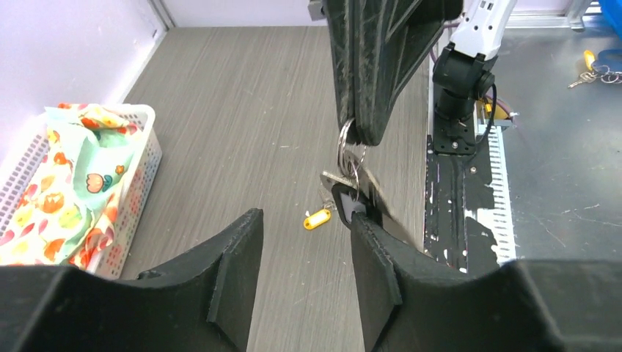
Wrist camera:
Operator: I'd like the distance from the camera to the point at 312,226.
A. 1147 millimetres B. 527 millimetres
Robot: B
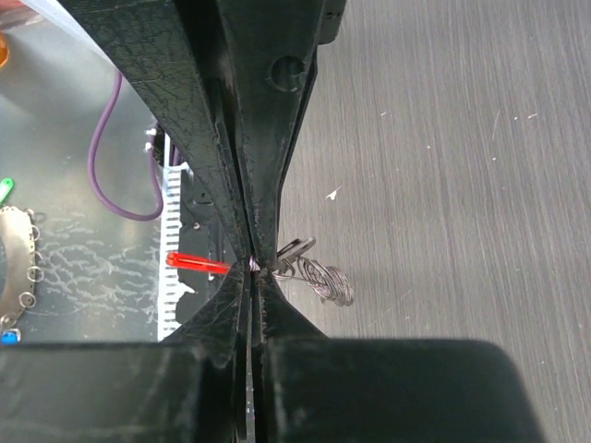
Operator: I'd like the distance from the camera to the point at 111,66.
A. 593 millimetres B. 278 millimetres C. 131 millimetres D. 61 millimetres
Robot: A
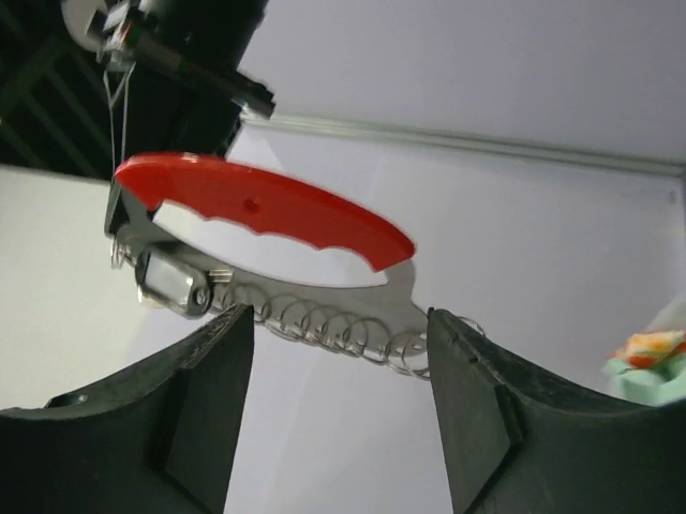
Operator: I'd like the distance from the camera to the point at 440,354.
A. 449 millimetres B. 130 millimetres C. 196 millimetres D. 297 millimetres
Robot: B
